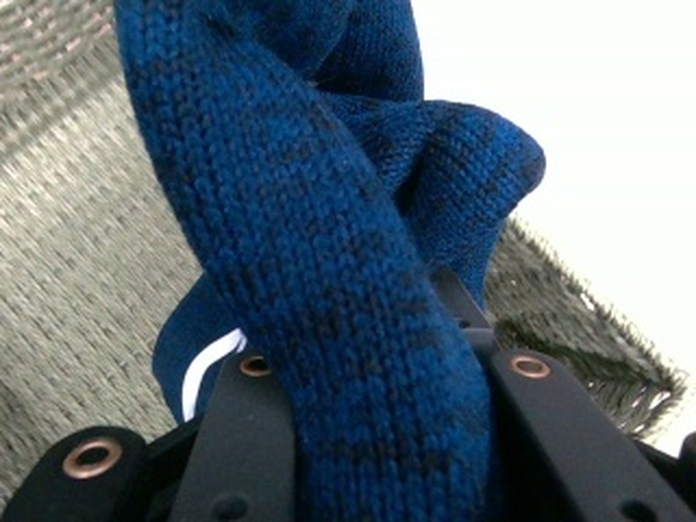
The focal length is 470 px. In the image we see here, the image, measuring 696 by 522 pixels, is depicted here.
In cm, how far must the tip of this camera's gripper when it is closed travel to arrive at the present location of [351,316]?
4.8

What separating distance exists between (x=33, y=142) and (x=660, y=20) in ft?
1.504

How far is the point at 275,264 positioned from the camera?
6.7cm

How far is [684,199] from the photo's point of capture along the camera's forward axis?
33.7 centimetres

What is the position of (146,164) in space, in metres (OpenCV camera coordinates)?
(-0.135, -0.065, 0.309)

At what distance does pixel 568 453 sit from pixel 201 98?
6.8 centimetres

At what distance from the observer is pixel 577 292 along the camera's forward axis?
0.200m

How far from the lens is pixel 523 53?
348mm

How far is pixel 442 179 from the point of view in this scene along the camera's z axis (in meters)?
0.097

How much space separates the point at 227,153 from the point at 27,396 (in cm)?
29.0

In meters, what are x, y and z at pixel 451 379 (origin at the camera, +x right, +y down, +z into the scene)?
(0.014, 0.016, 0.066)

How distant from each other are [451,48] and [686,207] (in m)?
0.197

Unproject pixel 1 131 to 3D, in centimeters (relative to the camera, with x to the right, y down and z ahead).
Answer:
(-23.5, -8.8, 30.5)

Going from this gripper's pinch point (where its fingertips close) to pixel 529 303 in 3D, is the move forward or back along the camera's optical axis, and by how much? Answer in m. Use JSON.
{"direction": "forward", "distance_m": 0.135}

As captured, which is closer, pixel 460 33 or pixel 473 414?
pixel 473 414

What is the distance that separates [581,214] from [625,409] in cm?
15.3

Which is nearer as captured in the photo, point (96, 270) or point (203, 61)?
point (203, 61)

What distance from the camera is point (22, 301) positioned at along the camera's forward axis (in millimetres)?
286

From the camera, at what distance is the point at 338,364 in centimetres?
6.6

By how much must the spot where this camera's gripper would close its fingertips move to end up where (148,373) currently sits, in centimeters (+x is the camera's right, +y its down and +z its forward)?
(-12.6, 6.1, 16.9)

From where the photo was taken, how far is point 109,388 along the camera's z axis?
279mm

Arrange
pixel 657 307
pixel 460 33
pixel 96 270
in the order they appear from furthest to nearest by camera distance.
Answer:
1. pixel 460 33
2. pixel 657 307
3. pixel 96 270

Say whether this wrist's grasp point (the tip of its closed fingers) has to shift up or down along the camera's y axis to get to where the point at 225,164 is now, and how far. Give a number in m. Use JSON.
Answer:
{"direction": "up", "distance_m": 0.021}

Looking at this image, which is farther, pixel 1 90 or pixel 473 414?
pixel 1 90

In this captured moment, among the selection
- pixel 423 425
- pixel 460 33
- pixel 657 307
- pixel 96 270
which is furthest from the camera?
pixel 460 33

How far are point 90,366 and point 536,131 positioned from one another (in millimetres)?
334

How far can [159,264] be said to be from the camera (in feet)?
0.973
